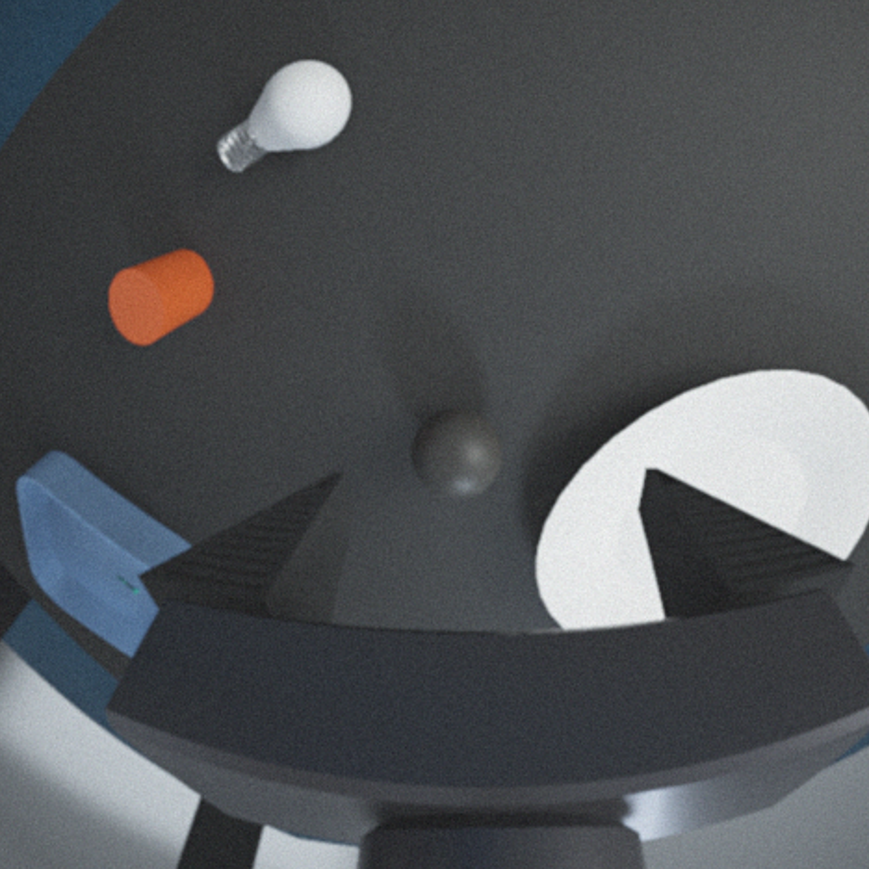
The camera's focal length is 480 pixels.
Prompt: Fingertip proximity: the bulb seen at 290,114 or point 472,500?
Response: point 472,500

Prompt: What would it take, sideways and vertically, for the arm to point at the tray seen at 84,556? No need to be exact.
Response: left by 349 mm, down by 172 mm

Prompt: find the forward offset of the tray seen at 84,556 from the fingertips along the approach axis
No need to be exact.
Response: 86 mm

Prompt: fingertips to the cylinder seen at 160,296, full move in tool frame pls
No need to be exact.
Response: left by 133 mm, up by 52 mm, forward by 47 mm

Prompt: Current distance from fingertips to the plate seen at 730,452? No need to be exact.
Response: 149 mm

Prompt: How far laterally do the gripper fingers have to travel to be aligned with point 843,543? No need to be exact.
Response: right by 223 mm

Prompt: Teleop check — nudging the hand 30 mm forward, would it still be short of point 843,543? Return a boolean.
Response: true

